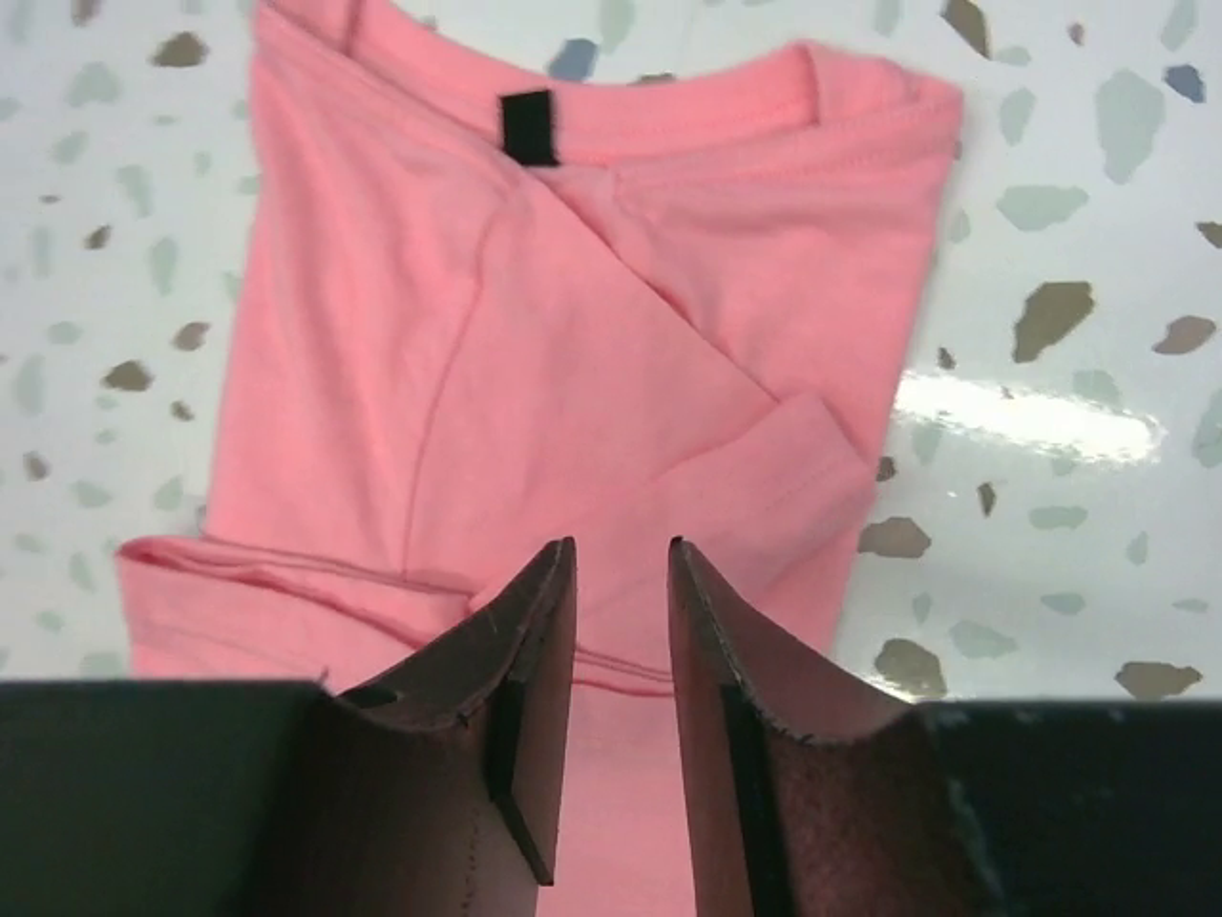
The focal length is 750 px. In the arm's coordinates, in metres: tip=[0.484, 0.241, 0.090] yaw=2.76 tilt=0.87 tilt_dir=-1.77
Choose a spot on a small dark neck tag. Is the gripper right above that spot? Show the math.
Small dark neck tag: at (527, 109)
Going straight down, the gripper lands at: (670, 526)
Gap right in the picture ≈ -0.042 m
Gap up in the picture ≈ 0.121 m
Picture right, in the arm's axes = (cos(yaw), sin(yaw)) = (cos(2.76), sin(2.76)) = (-0.928, 0.372)
Picture up, in the arm's axes = (-sin(yaw), cos(yaw)) = (-0.372, -0.928)
Move = gap right * picture right + gap up * picture up = -0.042 * (-0.928, 0.372) + 0.121 * (-0.372, -0.928) = (-0.006, -0.128) m
New position = tip + move = (0.484, 0.241) + (-0.006, -0.128) = (0.478, 0.113) m
Length of the move = sqrt((-0.006)^2 + (-0.128)^2) = 0.128 m
Lined up (within 0.02 m)? 0.128 >= 0.02, so no
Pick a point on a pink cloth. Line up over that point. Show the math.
Pink cloth: at (634, 344)
Going straight down, the gripper lands at: (670, 526)
Gap right in the picture ≈ -0.011 m
Gap up in the picture ≈ 0.053 m
Picture right, in the arm's axes = (cos(yaw), sin(yaw)) = (cos(2.76), sin(2.76)) = (-0.928, 0.372)
Picture up, in the arm's axes = (-sin(yaw), cos(yaw)) = (-0.372, -0.928)
Move = gap right * picture right + gap up * picture up = -0.011 * (-0.928, 0.372) + 0.053 * (-0.372, -0.928) = (-0.010, -0.053) m
New position = tip + move = (0.484, 0.241) + (-0.010, -0.053) = (0.474, 0.188) m
Length of the move = sqrt((-0.010)^2 + (-0.053)^2) = 0.054 m
Lined up to begin with (within 0.02 m)? 0.054 >= 0.02, so no
